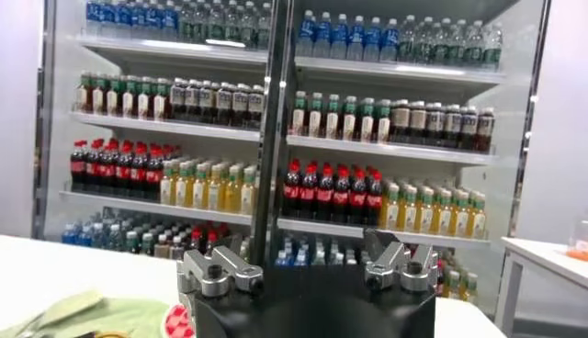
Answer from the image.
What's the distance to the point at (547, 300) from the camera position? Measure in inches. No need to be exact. Around 72 inches.
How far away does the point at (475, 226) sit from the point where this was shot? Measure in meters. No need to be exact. Around 1.24 meters.
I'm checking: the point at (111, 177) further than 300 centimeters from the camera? No.
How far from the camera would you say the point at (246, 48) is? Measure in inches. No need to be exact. Around 53 inches.
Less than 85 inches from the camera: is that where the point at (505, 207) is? Yes.
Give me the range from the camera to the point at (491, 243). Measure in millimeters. Around 1209 millimeters.
